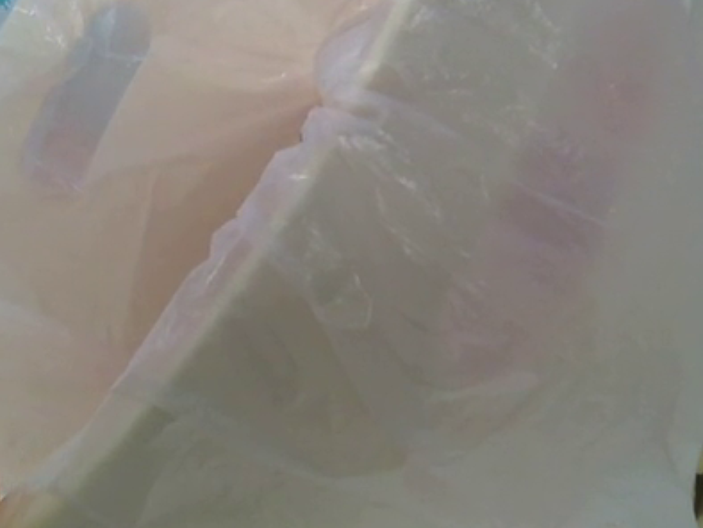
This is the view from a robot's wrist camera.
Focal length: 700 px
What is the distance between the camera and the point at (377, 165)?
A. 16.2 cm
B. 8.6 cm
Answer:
B
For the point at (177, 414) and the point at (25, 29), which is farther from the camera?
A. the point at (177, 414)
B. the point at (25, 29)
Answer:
B
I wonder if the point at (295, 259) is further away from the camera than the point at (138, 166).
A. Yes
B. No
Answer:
B
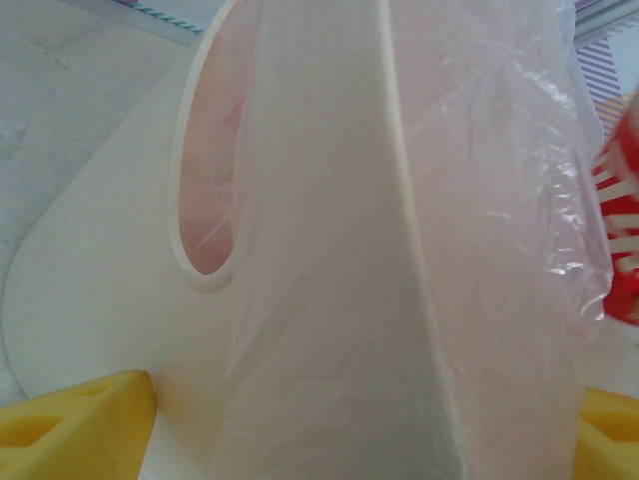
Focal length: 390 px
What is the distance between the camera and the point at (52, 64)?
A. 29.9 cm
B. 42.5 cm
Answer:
A
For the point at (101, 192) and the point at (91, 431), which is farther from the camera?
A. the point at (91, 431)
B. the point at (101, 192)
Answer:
B
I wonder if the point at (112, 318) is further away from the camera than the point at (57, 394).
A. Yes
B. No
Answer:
A
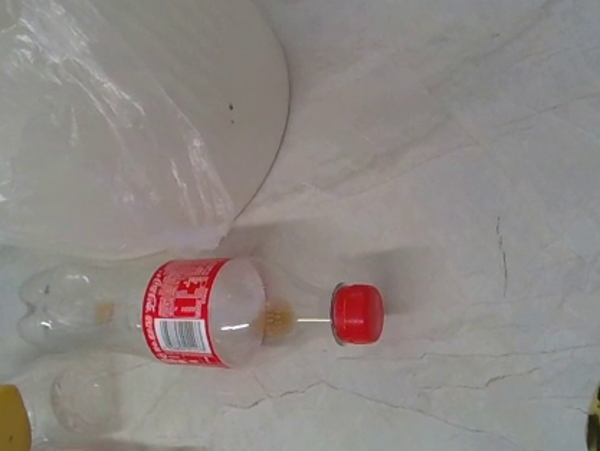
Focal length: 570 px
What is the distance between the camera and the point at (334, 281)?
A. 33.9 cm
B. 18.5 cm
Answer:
A
